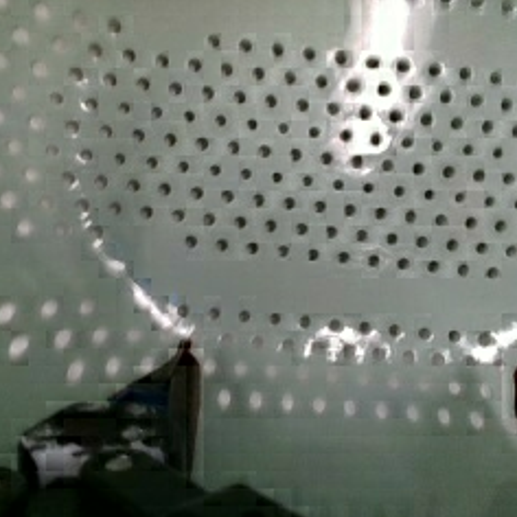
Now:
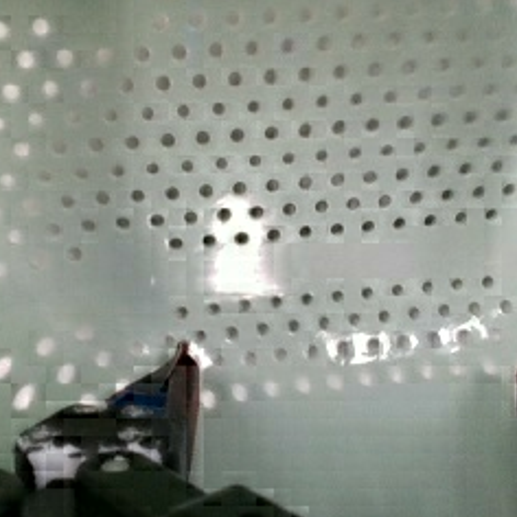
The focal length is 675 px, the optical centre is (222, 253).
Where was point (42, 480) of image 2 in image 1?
on the gripper
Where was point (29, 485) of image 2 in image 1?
on the gripper
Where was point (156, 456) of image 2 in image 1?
on the gripper
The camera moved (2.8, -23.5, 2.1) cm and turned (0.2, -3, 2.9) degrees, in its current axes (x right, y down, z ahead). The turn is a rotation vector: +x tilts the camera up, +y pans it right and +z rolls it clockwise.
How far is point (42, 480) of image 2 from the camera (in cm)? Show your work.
Same point in image 1: it moves with the camera, so can't triangulate
Depth ≈ 10.6 cm
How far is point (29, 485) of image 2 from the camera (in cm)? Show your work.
Same point in image 1: it moves with the camera, so can't triangulate
Depth ≈ 10.7 cm
